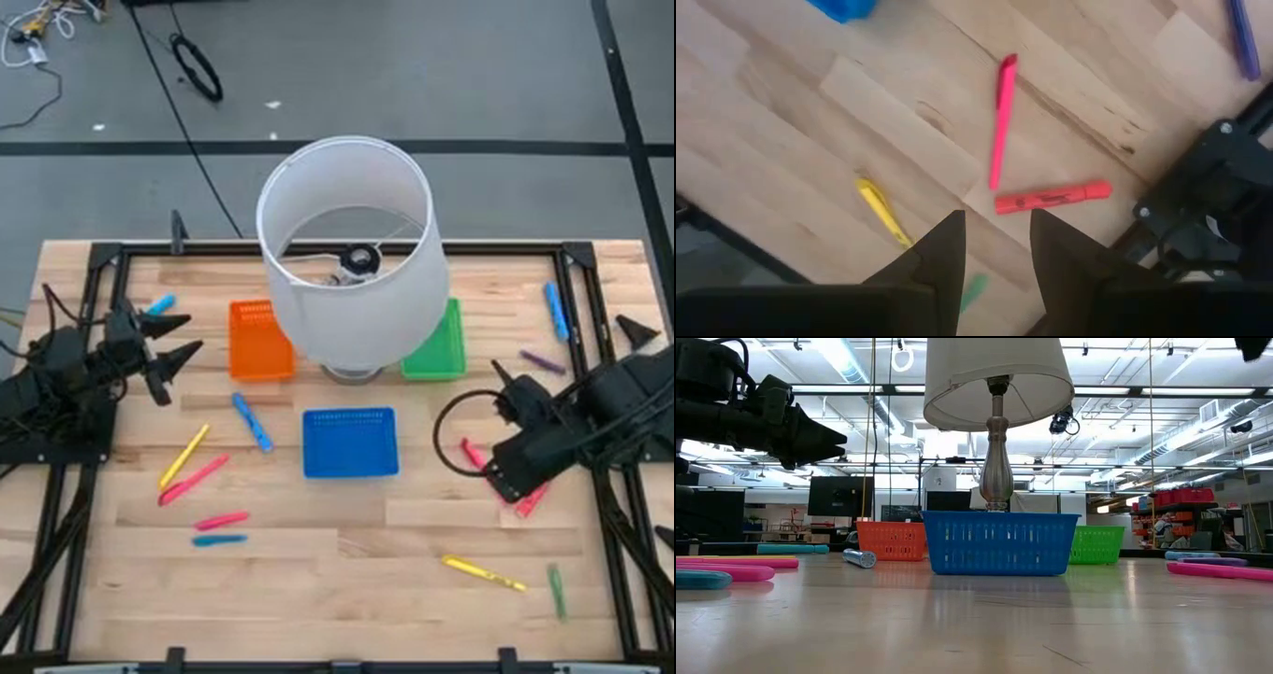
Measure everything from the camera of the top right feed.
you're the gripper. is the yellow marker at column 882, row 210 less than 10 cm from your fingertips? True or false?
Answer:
False
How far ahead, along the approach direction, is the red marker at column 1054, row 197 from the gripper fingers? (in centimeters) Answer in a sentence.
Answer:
The remaining forward travel before the fingers are even with the red marker at column 1054, row 197 is 18.7 cm.
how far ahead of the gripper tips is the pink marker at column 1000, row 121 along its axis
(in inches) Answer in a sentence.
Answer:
The remaining forward travel before the fingers are even with the pink marker at column 1000, row 121 is 8.4 in.
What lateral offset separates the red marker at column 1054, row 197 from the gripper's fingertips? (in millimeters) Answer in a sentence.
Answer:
Compared with the fingertips, the red marker at column 1054, row 197 sits off to the side by 74 mm right.
